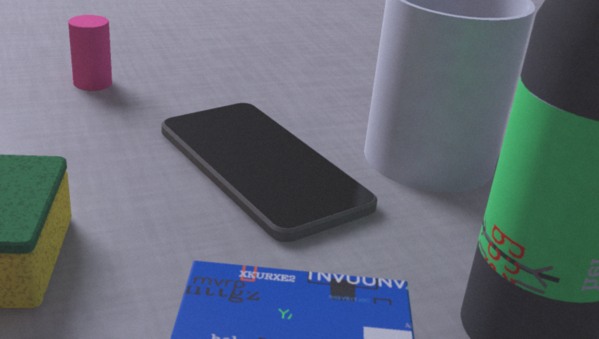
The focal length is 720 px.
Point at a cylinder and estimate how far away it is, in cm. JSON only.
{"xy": [90, 52], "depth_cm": 48.0}
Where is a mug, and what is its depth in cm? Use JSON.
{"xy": [444, 90], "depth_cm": 38.4}
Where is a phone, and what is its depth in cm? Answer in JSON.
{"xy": [268, 171], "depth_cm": 40.3}
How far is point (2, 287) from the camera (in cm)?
29.5
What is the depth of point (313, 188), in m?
0.391
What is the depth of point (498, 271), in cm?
28.6
